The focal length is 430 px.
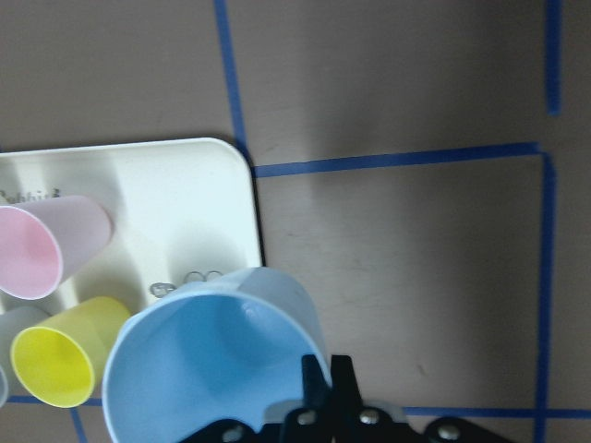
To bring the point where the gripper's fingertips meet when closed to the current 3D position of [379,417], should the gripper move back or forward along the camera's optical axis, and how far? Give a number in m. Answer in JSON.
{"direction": "back", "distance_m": 0.048}

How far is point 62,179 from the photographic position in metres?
0.392

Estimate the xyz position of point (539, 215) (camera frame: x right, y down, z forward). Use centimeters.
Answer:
(19.0, -0.5, 33.7)

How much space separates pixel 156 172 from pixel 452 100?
0.827ft

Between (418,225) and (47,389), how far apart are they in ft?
1.122

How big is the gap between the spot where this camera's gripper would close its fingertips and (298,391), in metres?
0.039

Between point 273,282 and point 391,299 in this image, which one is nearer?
point 273,282

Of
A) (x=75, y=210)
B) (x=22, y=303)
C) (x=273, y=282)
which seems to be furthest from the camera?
(x=22, y=303)

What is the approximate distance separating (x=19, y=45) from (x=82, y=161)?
0.360ft

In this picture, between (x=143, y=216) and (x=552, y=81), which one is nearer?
(x=552, y=81)

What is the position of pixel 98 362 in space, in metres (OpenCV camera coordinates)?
(-0.165, 0.116, 0.349)

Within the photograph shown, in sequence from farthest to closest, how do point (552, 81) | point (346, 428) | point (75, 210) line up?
point (75, 210) → point (552, 81) → point (346, 428)

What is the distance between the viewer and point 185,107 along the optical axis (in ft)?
1.174

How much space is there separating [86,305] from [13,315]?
3.17 inches

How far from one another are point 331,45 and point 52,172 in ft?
0.903

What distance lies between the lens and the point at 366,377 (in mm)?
404

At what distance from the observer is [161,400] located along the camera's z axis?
173 millimetres

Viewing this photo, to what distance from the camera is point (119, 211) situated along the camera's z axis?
0.392 m

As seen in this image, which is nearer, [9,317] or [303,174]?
[303,174]

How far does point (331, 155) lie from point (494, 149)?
126 millimetres

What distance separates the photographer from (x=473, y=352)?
380 mm

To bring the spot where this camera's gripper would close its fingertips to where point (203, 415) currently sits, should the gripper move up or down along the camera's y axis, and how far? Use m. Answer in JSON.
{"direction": "down", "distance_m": 0.026}

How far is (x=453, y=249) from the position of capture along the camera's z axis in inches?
14.02

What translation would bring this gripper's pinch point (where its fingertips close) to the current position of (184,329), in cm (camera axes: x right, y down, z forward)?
(-6.4, -0.9, 3.5)

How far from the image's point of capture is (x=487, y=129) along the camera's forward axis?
1.067 feet

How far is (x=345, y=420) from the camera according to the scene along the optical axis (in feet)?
0.385

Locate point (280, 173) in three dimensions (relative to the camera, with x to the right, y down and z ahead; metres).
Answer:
(-0.016, -0.041, 0.361)
